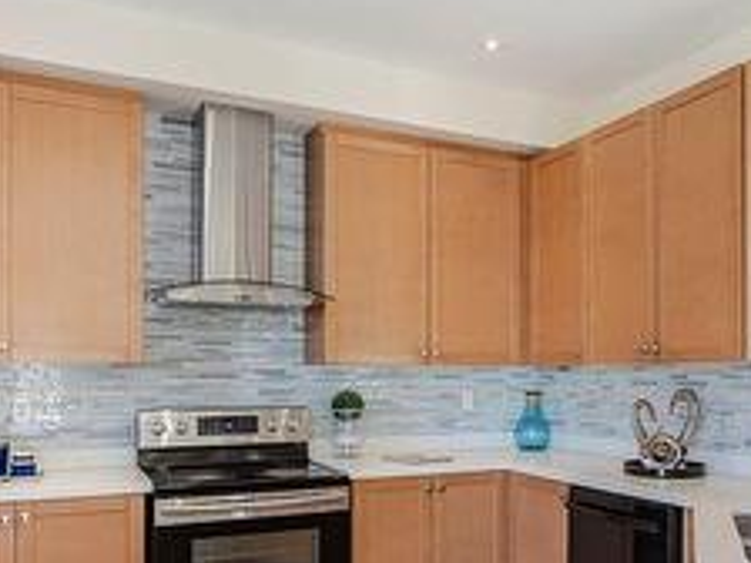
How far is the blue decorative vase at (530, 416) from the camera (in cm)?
400.8
